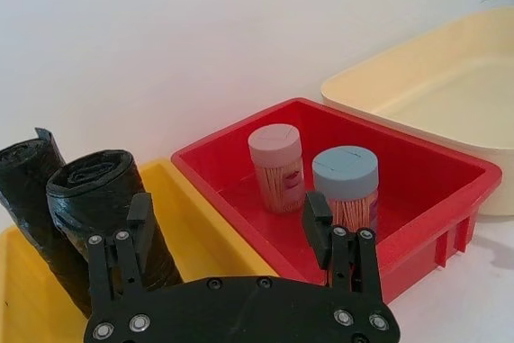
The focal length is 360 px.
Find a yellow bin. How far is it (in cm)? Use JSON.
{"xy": [10, 313], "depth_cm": 24.6}
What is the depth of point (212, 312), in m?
0.108
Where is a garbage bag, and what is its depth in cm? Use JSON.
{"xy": [96, 188], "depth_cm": 17.4}
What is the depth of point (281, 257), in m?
0.228
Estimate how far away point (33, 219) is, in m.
0.230
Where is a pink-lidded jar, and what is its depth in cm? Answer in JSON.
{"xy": [276, 166], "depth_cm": 32.6}
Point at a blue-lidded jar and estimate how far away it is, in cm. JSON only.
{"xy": [345, 184], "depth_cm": 25.6}
